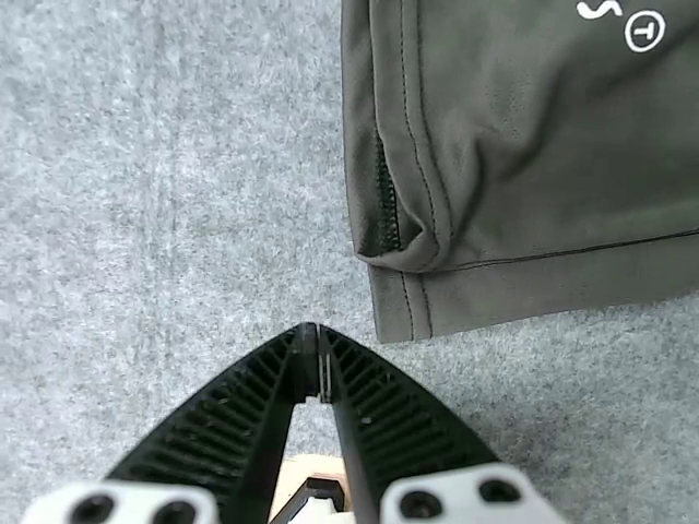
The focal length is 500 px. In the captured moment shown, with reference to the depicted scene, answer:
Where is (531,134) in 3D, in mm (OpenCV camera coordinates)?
(67, -42, 171)

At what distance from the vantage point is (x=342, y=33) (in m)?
0.173

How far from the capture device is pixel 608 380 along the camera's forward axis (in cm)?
20.0

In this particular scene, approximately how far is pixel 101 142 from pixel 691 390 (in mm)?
251

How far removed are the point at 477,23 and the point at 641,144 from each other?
71 millimetres

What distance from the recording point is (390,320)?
19.7 centimetres

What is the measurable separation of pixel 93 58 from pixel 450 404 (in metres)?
0.191

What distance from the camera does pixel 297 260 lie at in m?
0.194

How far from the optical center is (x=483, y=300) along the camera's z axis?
195mm

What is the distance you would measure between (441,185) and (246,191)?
73 mm

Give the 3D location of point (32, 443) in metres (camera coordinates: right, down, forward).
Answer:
(-0.134, 0.083, 0.220)

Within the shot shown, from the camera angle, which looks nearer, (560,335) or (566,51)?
(566,51)

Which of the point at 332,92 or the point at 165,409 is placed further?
the point at 165,409

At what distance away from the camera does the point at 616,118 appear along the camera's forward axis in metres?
0.173

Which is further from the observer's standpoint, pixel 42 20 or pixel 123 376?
pixel 123 376

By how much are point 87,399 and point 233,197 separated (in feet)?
0.360

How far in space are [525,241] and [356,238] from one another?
0.207ft

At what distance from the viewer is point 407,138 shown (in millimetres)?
175

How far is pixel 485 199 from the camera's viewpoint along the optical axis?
0.592 ft

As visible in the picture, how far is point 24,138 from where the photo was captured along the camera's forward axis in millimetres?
188

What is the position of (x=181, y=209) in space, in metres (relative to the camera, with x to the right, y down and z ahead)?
(-0.059, -0.018, 0.191)
